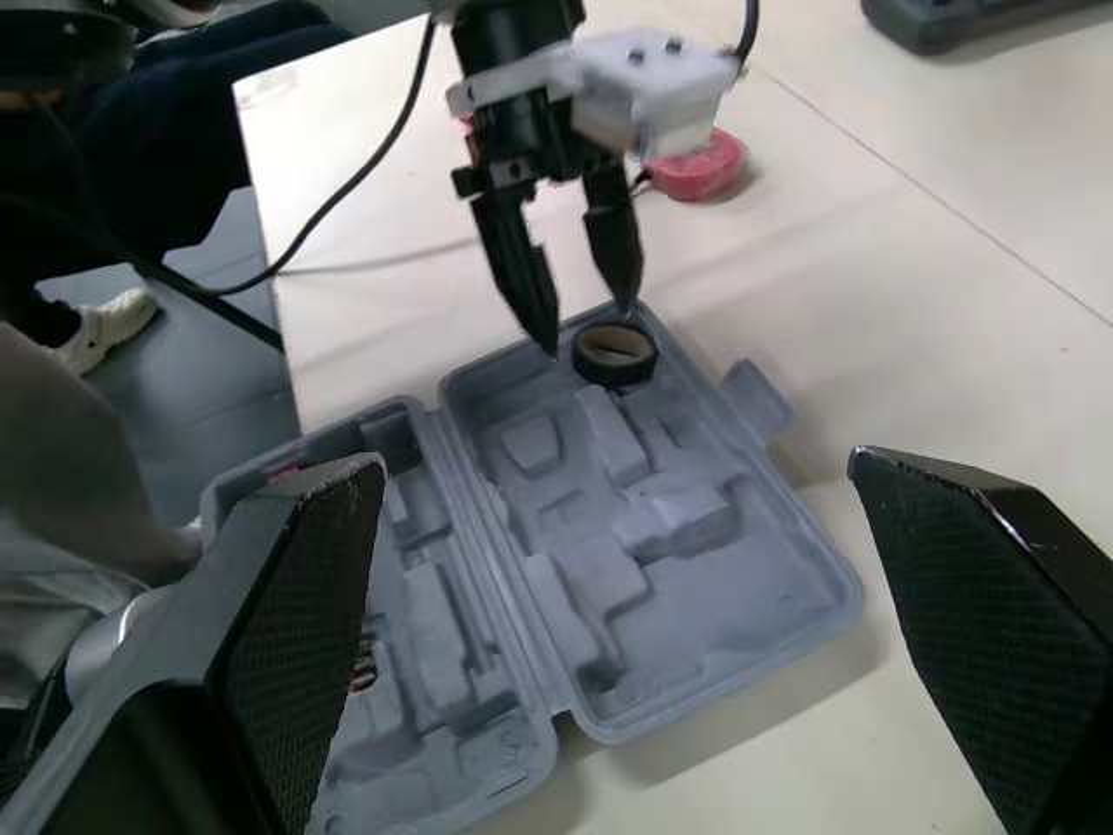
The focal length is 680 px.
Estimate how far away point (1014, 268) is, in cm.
36.7
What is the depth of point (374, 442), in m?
0.350
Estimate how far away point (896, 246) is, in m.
0.391
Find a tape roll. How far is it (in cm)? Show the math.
Position in the image: (616, 371)
Edges: (571, 364), (655, 343)
Apparent span = √((655 - 571)² + (364 - 343)²) = 87 px
Physical span ≈ 4.5 cm
Depth = focal length · physical span / apparent span = 680 · 4.5 / 87 = 35.2 cm
